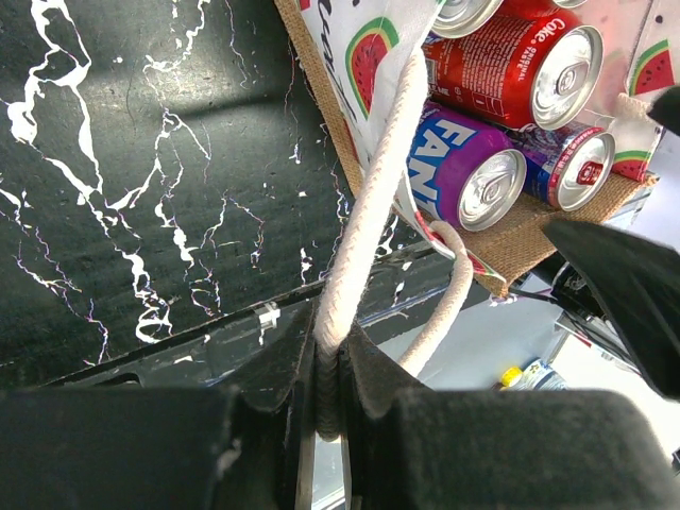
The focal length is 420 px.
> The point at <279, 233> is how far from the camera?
13.2 in
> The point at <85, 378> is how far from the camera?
12.5 in
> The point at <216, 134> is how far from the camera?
10.3 in
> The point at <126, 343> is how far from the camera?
12.5 in
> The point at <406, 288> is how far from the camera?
19.0 in
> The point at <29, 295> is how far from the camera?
10.2 in
